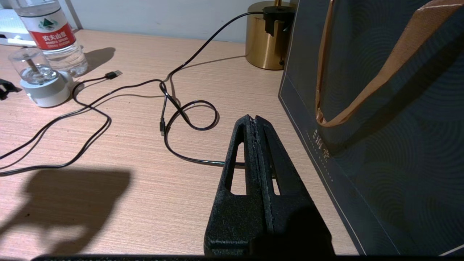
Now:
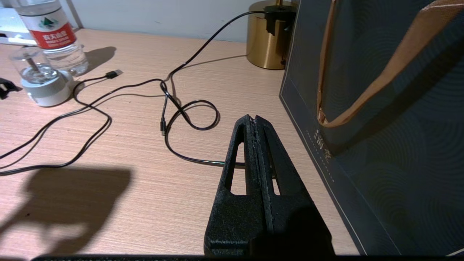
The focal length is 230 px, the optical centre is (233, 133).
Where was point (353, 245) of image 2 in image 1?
[352, 244]
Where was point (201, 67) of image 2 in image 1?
[200, 68]
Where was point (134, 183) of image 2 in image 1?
[134, 183]
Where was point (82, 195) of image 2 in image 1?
[82, 195]
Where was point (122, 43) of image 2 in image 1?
[121, 44]
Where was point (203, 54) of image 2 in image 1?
[202, 55]
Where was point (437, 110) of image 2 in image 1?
[434, 109]
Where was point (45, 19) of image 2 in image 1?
[45, 19]
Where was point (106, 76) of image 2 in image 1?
[106, 76]
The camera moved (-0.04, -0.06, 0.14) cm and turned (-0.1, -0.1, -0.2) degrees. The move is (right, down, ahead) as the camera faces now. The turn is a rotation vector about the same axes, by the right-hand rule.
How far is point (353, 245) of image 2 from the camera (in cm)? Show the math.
Match in image 1: (352, 244)
Lens distortion: small
With the camera's turn undone = (352, 244) rotated by (0.1, 0.1, 0.2) degrees = (352, 244)
Disparity in x = 352 − 353 = -1 px, too small to triangulate
Estimated depth ≈ 26.4 cm
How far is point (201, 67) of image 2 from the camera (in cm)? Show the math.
Match in image 1: (200, 68)
Lens distortion: small
With the camera's turn undone = (200, 68) rotated by (0.1, 0.1, 0.2) degrees = (201, 67)
Disparity in x = 201 − 201 = 0 px, too small to triangulate
Estimated depth ≈ 50.7 cm
